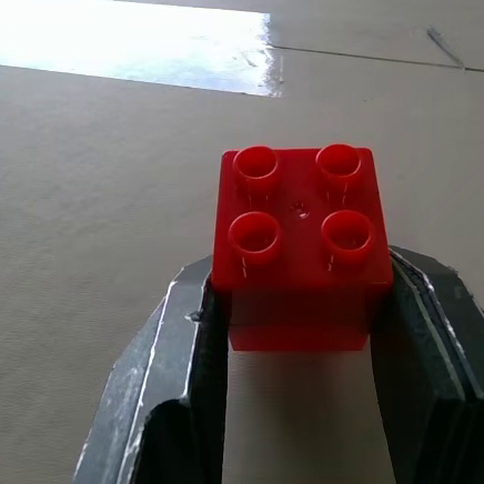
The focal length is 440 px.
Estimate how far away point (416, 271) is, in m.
0.08
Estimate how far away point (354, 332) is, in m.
0.09
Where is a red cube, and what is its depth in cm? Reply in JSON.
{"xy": [300, 242], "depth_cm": 7.9}
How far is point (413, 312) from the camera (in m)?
0.07
